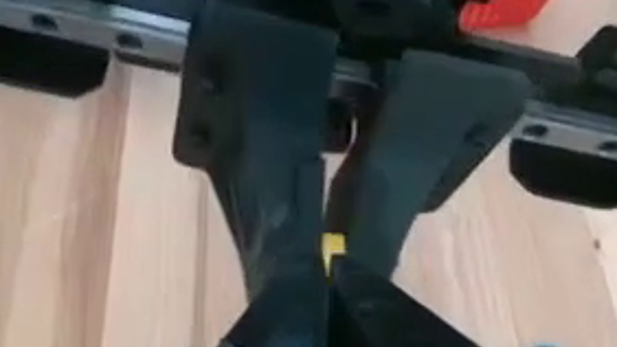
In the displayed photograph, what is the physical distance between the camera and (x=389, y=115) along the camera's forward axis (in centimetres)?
15.1

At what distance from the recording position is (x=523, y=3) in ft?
1.350

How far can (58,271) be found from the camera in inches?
13.42

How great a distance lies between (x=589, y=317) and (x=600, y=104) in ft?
0.596

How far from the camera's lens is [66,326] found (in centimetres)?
32.6

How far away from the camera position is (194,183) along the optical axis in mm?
369

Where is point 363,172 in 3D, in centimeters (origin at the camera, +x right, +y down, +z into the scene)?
(1.1, 0.0, 15.0)

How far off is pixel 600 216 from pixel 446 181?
21.9cm

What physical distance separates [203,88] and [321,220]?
4.1cm

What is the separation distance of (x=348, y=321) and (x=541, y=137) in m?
0.113

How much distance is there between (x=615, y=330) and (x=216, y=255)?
18.5 centimetres

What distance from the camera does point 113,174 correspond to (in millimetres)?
373

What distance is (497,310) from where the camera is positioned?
332 mm

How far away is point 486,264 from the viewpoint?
1.131 feet

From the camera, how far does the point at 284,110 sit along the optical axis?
14.8 cm

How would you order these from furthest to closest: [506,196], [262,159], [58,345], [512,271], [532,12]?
[532,12]
[506,196]
[512,271]
[58,345]
[262,159]

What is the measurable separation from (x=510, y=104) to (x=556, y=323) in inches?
8.04

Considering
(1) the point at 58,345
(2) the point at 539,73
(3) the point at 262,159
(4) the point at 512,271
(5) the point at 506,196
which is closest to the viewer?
(3) the point at 262,159

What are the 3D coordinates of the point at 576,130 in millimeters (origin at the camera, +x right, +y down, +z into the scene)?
(65, -11, 179)

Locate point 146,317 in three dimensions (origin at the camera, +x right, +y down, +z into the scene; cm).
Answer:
(-7.6, 6.7, 32.8)

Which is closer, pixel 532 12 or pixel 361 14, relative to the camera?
pixel 361 14

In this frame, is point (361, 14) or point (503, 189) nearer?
point (361, 14)

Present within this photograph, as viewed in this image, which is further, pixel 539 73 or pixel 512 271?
pixel 512 271
